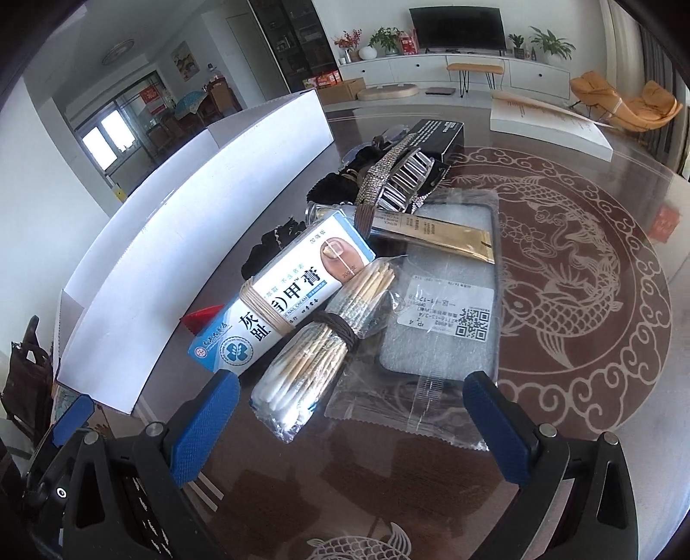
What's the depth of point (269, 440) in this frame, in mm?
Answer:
157 mm or so.
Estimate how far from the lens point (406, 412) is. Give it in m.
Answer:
About 0.146 m from the camera.
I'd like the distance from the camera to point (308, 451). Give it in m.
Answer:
It's about 0.148 m away.
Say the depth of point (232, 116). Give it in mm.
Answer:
About 398 mm from the camera.
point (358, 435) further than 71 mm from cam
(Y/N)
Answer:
Y.
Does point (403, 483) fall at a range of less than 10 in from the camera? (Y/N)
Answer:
Y.
